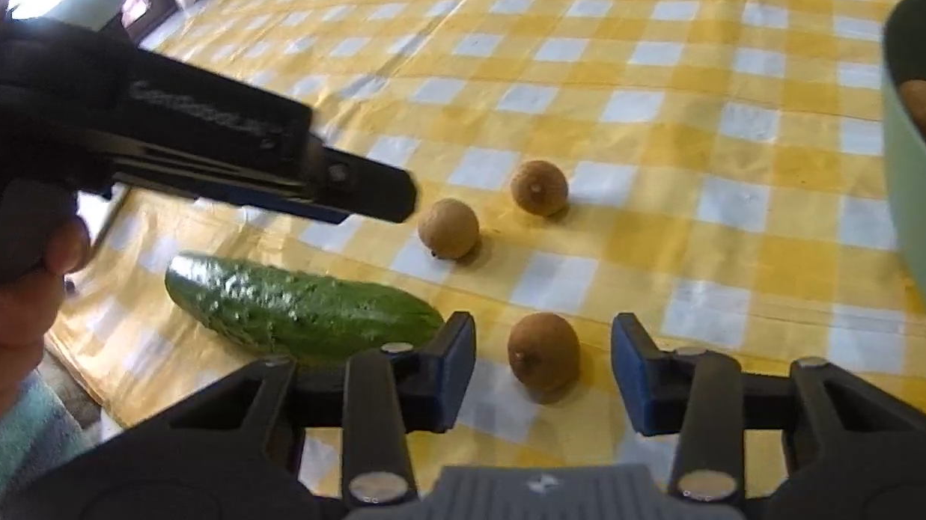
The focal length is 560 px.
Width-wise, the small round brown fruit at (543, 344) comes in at 2.4 cm.
